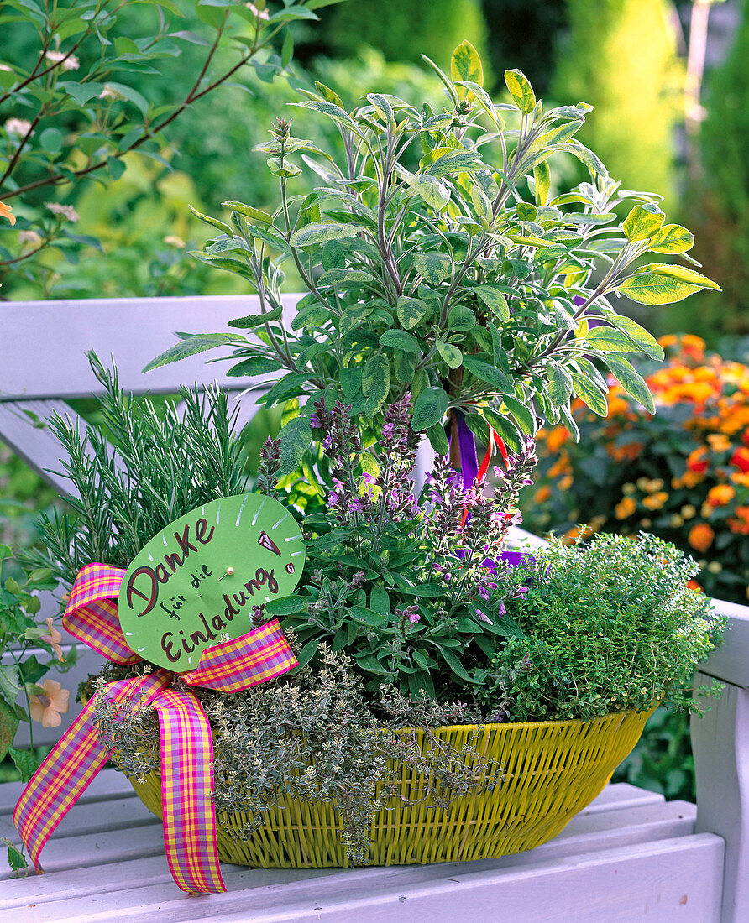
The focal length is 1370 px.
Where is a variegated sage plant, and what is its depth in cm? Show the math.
Location: (443, 264)
Edge pixels: (203, 259), (688, 259)
Size in pixels = 688 − 203 = 485 px
Real size ≈ 42.7 cm
Distance = focal length × real size ÷ size in pixels = 1370 × 42.7 ÷ 485 = 120.6 cm
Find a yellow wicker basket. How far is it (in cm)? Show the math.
Location: (469, 821)
Edge pixels: (155, 813), (639, 736)
Size in pixels = √((639 − 155)² + (813 − 736)²) = 490 px
Real size ≈ 40.9 cm
Distance = focal length × real size ÷ size in pixels = 1370 × 40.9 ÷ 490 = 114.4 cm
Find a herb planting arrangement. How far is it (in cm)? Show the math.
Location: (391, 565)
Edge pixels: (301, 863), (475, 55)
Size in pixels = √((475 − 301)² + (863 − 55)²) = 827 px
Real size ≈ 70.2 cm
Distance = focal length × real size ÷ size in pixels = 1370 × 70.2 ÷ 827 = 116.3 cm
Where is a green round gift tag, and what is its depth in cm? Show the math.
Location: (208, 577)
Edge pixels: (128, 644), (289, 513)
Size in pixels = √((289 − 128)² + (644 − 513)²) = 208 px
Real size ≈ 17.3 cm
Distance = focal length × real size ÷ size in pixels = 1370 × 17.3 ÷ 208 = 113.9 cm
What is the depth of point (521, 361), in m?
1.246
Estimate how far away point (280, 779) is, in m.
1.072
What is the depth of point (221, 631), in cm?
113.8
